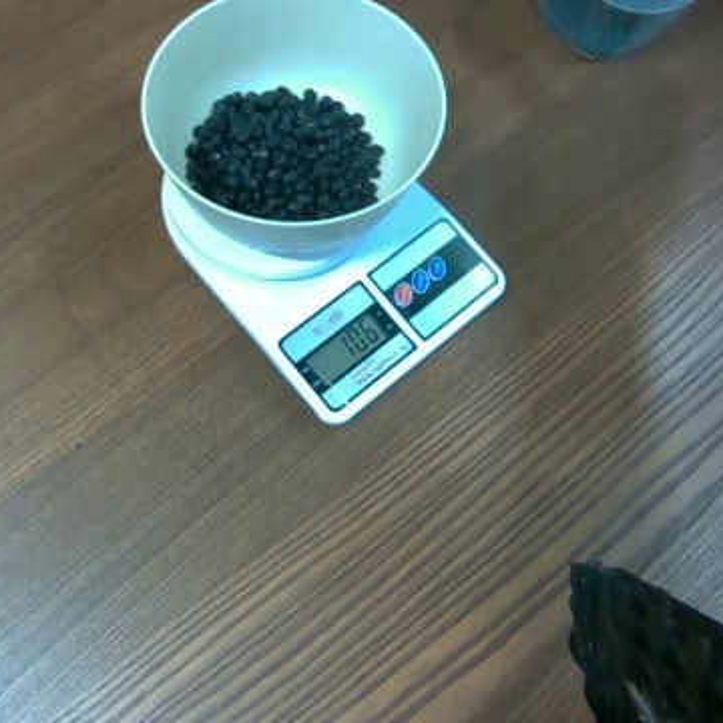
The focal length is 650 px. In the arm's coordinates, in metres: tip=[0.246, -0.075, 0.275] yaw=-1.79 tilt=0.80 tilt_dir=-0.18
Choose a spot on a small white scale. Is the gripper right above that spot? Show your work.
Small white scale: pixel (350, 314)
Where the gripper would land: (296, 595)
Gap right in the picture ≈ 0.032 m
Gap up in the picture ≈ 0.163 m
Picture right, in the arm's axes = (cos(yaw), sin(yaw)) = (cos(-1.79), sin(-1.79)) = (-0.217, -0.976)
Picture up, in the arm's axes = (-sin(yaw), cos(yaw)) = (0.976, -0.217)
Move = gap right × picture right + gap up × picture up = 0.032 × (-0.217, -0.976) + 0.163 × (0.976, -0.217) = (0.152, -0.067) m
Goal = tip + move = (0.246, -0.075) + (0.152, -0.067) = (0.398, -0.142) m
Length of the move = √(0.152² + (-0.067)²) = 0.166 m
Lined up (within 0.02 m)? 0.166 ≥ 0.02, so no
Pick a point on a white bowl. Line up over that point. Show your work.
White bowl: pixel (332, 47)
Where the gripper would land: (296, 595)
Gap right in the picture ≈ 0.022 m
Gap up in the picture ≈ 0.325 m
Picture right, in the arm's axes = (cos(yaw), sin(yaw)) = (cos(-1.79), sin(-1.79)) = (-0.217, -0.976)
Picture up, in the arm's axes = (-sin(yaw), cos(yaw)) = (0.976, -0.217)
Move = gap right × picture right + gap up × picture up = 0.022 × (-0.217, -0.976) + 0.325 × (0.976, -0.217) = (0.312, -0.092) m
Goal = tip + move = (0.246, -0.075) + (0.312, -0.092) = (0.558, -0.167) m
Length of the move = √(0.312² + (-0.092)²) = 0.325 m
Lined up before moving (within 0.02 m)? 0.325 ≥ 0.02, so no
